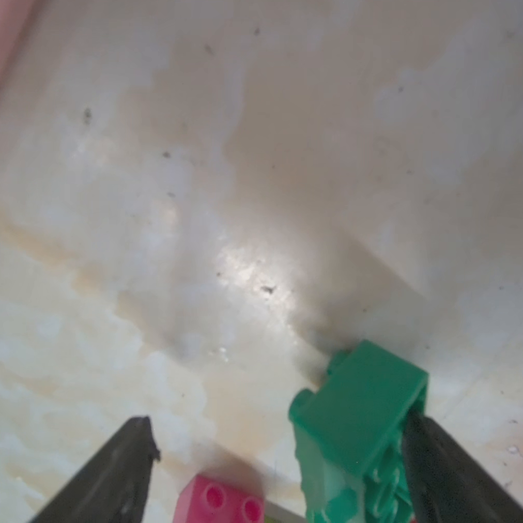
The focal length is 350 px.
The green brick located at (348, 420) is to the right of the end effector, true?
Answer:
yes
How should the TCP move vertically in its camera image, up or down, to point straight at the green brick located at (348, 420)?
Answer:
up
